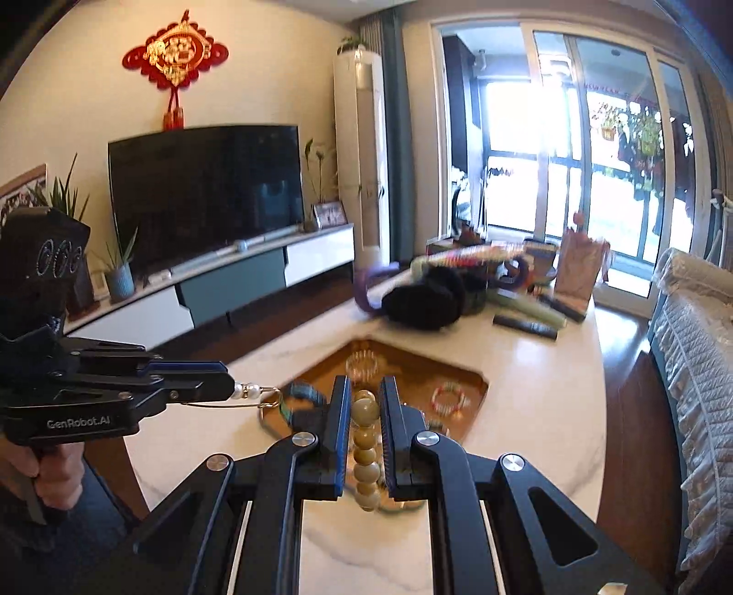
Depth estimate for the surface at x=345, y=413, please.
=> Depth: 9 centimeters.
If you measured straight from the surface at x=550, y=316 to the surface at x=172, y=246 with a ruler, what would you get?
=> It's about 143 centimeters.
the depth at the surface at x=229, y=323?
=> 146 centimeters.
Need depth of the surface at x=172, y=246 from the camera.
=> About 106 centimeters from the camera.
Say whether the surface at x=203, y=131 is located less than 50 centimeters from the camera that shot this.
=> No.
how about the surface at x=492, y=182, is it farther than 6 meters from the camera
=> No.
